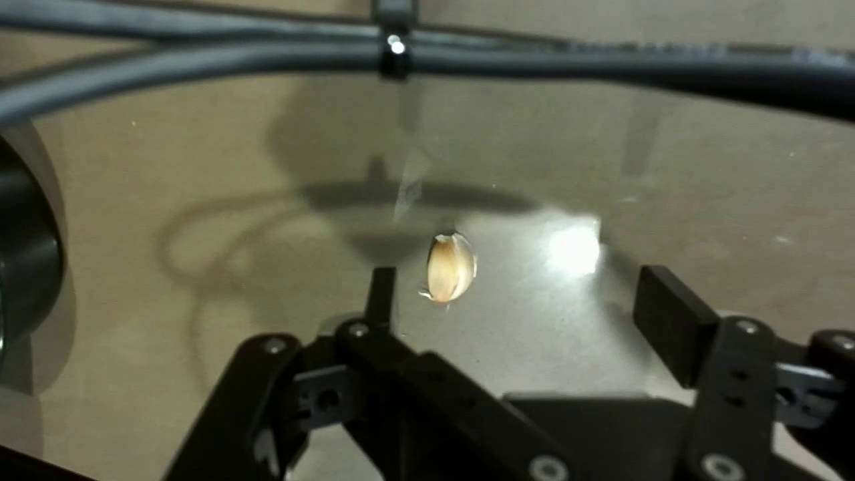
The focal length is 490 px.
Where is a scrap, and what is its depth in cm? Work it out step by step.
Location: (451, 267)
Endpoints: (444, 303), (458, 232)
Apparent span = √((458 − 444)² + (303 − 232)²) = 72 px
True span ≈ 3.2 cm
Depth = focal length × true span ÷ apparent span = 490 × 3.2 ÷ 72 = 21.8 cm
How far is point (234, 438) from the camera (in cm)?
8.3
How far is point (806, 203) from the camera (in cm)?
18.5
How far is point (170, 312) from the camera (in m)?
0.247
